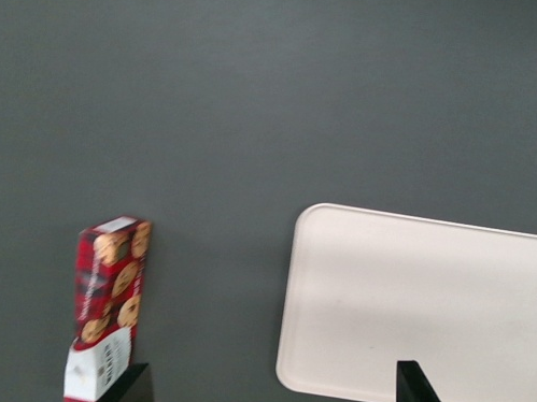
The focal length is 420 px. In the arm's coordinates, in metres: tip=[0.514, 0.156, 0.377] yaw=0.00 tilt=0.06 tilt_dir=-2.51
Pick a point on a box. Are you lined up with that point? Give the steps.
Box: pixel (112, 290)
Spot straight below the gripper: (304, 213)
Error right in the picture ≈ -0.227 m
Error up in the picture ≈ -0.083 m
Picture right, in the arm's axes = (cos(yaw), sin(yaw)) = (cos(0.00), sin(0.00)) = (1.000, 0.000)
Picture up, in the arm's axes = (-sin(yaw), cos(yaw)) = (0.000, 1.000)
Move = error right * picture right + error up * picture up = -0.227 * (1.000, 0.000) + (-0.083) * (0.000, 1.000) = (-0.227, -0.083) m
Goal = tip + move = (0.514, 0.156) + (-0.227, -0.083) = (0.287, 0.073) m
Distance to move = sqrt((-0.227)^2 + (-0.083)^2) = 0.242 m
Lined up (within 0.02 m)? 0.242 >= 0.02, so no
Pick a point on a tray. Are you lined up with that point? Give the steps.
Tray: pixel (439, 311)
Spot straight below the gripper: (304, 213)
Error right in the picture ≈ 0.176 m
Error up in the picture ≈ -0.131 m
Picture right, in the arm's axes = (cos(yaw), sin(yaw)) = (cos(0.00), sin(0.00)) = (1.000, 0.000)
Picture up, in the arm's axes = (-sin(yaw), cos(yaw)) = (0.000, 1.000)
Move = error right * picture right + error up * picture up = 0.176 * (1.000, 0.000) + (-0.131) * (0.000, 1.000) = (0.176, -0.131) m
Goal = tip + move = (0.514, 0.156) + (0.176, -0.131) = (0.690, 0.025) m
Distance to move = sqrt(0.176^2 + (-0.131)^2) = 0.219 m
Lined up (within 0.02 m)? 0.219 >= 0.02, so no
